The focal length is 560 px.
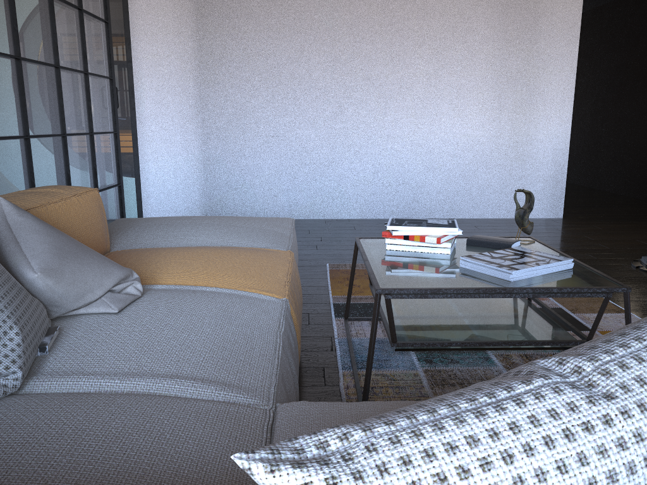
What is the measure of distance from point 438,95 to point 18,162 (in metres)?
3.56

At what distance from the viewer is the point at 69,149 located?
3283 mm

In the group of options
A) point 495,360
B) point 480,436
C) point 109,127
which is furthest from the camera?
point 109,127

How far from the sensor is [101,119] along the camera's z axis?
3.78 m

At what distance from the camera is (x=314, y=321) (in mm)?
2549

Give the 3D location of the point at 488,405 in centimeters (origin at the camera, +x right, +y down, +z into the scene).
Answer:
(11, 11, 38)

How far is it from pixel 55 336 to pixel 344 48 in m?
4.25

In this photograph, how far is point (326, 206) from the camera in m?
5.24

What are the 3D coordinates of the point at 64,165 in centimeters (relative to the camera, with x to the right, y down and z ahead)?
(-148, -46, 321)

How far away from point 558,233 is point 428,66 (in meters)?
1.84

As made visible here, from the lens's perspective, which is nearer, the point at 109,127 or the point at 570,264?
the point at 570,264

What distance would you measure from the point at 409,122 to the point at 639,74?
3.46 meters

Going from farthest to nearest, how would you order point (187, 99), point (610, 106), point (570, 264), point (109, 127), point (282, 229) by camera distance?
1. point (610, 106)
2. point (187, 99)
3. point (109, 127)
4. point (282, 229)
5. point (570, 264)

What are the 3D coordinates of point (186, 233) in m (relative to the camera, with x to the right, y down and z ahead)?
(-0.63, -0.06, 2.56)

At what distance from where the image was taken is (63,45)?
3.21m

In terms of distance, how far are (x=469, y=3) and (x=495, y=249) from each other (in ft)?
11.5

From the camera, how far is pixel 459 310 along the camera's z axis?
2104mm

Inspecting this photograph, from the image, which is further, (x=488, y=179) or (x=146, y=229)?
(x=488, y=179)

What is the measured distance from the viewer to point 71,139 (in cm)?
330

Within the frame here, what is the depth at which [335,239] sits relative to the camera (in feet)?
14.3

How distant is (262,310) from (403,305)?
2.53 feet

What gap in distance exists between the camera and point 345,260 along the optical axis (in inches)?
145

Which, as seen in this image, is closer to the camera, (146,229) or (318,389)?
(318,389)
